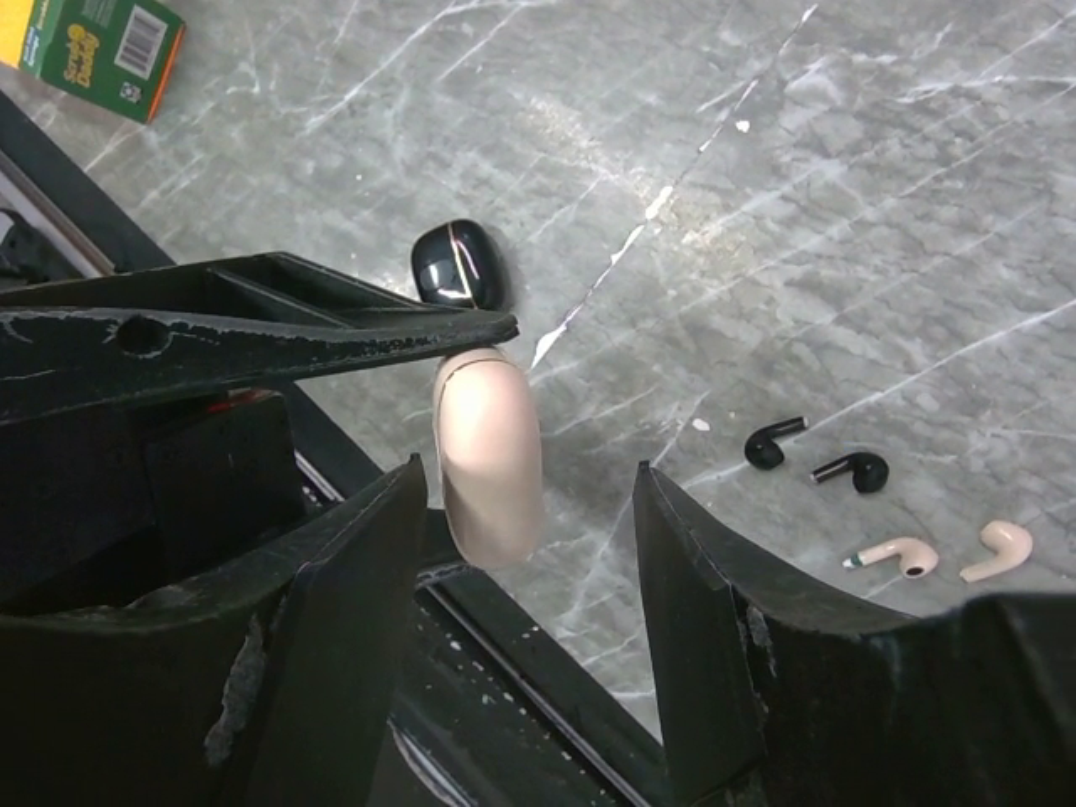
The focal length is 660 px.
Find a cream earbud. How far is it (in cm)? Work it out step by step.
Position in the image: (1002, 537)
Endpoints: (988, 577), (1014, 525)
Span in pixels = √((1014 − 988)² + (577 − 525)²) = 58 px
Real span ≈ 2.4 cm
Depth = focal length × real span ÷ span in pixels = 660 × 2.4 ÷ 58 = 27.3 cm
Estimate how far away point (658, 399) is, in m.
0.323
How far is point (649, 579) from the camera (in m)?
0.122
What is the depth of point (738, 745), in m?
0.066
